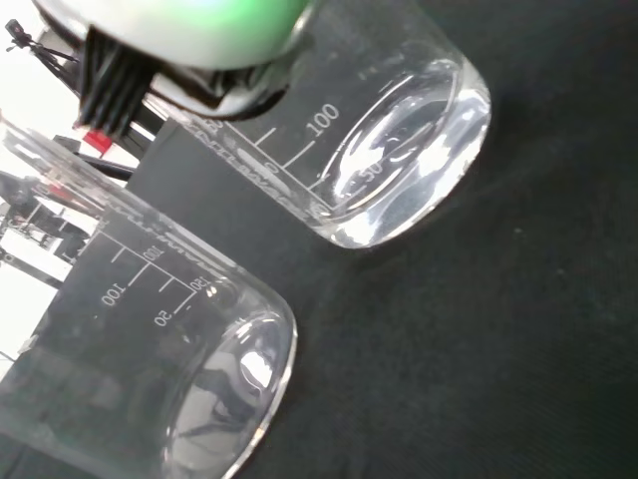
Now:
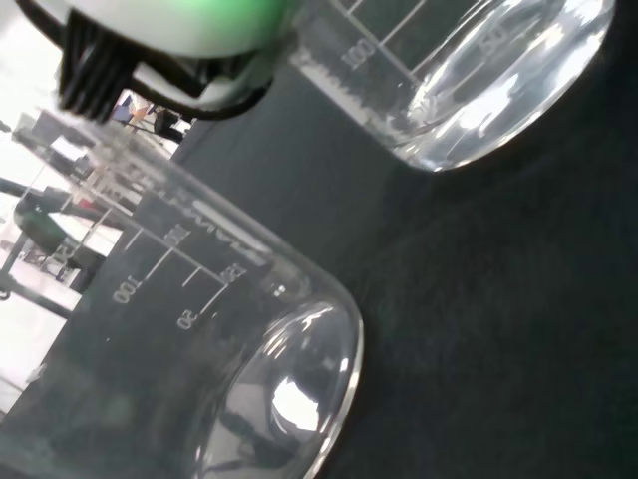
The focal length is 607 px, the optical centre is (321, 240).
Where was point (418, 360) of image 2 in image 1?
[330, 369]
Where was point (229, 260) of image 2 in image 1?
[197, 274]
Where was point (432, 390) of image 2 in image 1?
[335, 393]
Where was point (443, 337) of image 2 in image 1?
[348, 353]
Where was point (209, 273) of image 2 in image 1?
[181, 282]
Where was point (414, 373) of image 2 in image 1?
[325, 378]
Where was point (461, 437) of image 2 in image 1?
[346, 430]
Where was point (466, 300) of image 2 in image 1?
[367, 326]
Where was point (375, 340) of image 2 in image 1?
[304, 348]
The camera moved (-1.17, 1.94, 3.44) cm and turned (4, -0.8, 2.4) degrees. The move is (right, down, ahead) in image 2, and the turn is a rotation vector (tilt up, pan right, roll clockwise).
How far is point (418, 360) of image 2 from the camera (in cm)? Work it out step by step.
Same point in image 1: (330, 369)
Lens distortion: small
With the camera's turn undone = (330, 369) rotated by (-4, 0.8, -2.4) degrees = (345, 413)
Disparity in x = 345 - 418 = -73 px
Pixels from centre = 345 - 321 = 24 px
Depth = (focal length * move right - pixels from centre * move ahead) / disparity = (607 * (-1.17) - 24 * 3.44) / (-73) = (-710.19 - 82.56) / (-73) = -792.75 / (-73) = 10.9 cm
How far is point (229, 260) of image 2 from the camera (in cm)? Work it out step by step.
Same point in image 1: (197, 274)
Lens distortion: small
With the camera's turn undone = (197, 274) rotated by (-4, 0.8, -2.4) degrees = (207, 322)
Disparity in y = 322 - 260 = 62 px
Pixels from centre = 322 - 240 = 82 px
Depth = (focal length * move down - pixels from centre * move ahead) / disparity = (607 * 1.94 - 82 * 3.44) / 62 = (1177.58 - 282.08) / 62 = 895.5 / 62 = 14.4 cm
